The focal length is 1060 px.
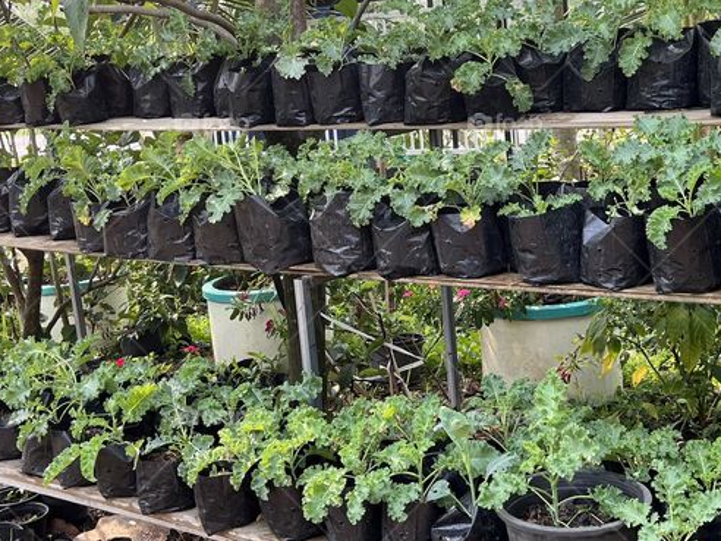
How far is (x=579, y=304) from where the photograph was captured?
4011mm

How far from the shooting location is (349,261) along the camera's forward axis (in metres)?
2.64

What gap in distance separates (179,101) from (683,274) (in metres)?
1.78

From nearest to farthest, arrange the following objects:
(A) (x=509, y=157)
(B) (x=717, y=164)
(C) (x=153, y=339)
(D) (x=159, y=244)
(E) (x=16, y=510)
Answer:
(B) (x=717, y=164) < (A) (x=509, y=157) < (D) (x=159, y=244) < (E) (x=16, y=510) < (C) (x=153, y=339)

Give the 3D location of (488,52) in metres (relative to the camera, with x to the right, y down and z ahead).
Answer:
(0.32, -0.55, 2.59)

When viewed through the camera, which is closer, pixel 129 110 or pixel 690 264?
pixel 690 264

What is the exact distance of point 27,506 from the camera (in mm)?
3871

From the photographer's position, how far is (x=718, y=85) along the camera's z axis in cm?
231

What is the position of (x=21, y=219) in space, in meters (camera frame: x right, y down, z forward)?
(-1.05, -0.17, 3.44)

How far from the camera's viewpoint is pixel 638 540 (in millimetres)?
2073

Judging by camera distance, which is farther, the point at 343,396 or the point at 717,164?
the point at 343,396

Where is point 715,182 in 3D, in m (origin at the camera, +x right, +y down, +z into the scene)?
(0.70, -0.17, 2.01)

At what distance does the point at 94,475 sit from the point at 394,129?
1.26 metres

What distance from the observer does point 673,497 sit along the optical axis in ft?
6.82

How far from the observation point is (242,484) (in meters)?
2.74

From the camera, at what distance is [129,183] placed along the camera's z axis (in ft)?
10.1

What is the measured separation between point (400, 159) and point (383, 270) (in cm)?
29

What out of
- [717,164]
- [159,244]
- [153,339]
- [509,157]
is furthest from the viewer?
[153,339]

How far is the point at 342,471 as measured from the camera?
2489 millimetres

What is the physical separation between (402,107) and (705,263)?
1039 millimetres

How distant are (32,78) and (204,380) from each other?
1.11 m

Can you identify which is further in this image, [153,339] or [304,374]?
[153,339]

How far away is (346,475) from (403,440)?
16 cm
